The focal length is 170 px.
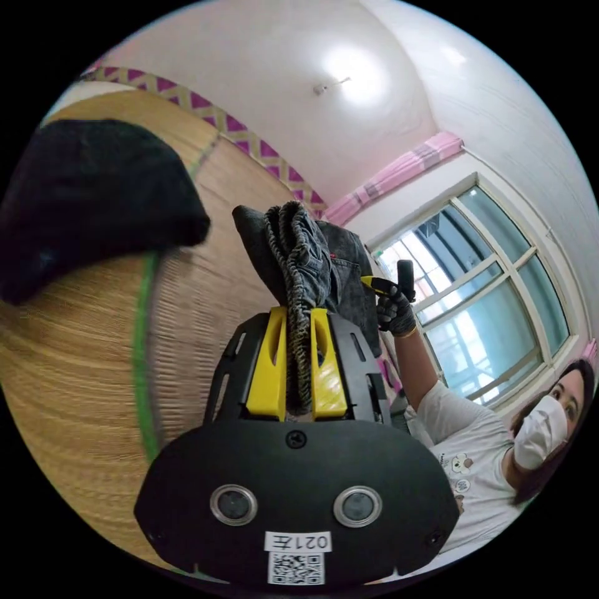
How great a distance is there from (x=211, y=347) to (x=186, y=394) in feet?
0.314

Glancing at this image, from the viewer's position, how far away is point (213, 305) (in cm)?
32.5

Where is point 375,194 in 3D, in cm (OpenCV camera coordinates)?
(87.0, -131.7, 174.5)

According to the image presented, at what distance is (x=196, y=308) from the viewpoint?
0.953 ft

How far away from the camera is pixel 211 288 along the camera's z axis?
1.113 ft

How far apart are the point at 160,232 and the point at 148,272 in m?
0.072

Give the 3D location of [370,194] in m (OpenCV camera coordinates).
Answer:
(0.797, -1.300, 1.752)

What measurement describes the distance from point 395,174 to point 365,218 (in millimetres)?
686

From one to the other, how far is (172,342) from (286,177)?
79.04 inches

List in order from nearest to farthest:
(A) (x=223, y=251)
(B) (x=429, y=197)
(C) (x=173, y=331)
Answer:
1. (C) (x=173, y=331)
2. (A) (x=223, y=251)
3. (B) (x=429, y=197)

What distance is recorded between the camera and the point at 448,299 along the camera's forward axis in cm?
142.6

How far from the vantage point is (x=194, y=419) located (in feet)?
0.623

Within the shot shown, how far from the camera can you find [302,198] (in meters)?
1.921

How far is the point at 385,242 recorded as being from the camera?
6.064ft

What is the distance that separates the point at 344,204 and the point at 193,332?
84.21 inches

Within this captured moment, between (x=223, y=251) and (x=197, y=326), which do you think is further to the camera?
(x=223, y=251)

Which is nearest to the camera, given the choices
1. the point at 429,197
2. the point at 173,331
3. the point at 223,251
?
the point at 173,331

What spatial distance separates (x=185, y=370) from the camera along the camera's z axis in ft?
0.726

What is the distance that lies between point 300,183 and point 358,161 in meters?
0.739

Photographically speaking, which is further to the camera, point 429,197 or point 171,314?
point 429,197

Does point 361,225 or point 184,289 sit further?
point 361,225

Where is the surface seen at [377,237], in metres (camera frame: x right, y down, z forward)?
(0.845, -0.760, 1.794)

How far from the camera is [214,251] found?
1.277 feet
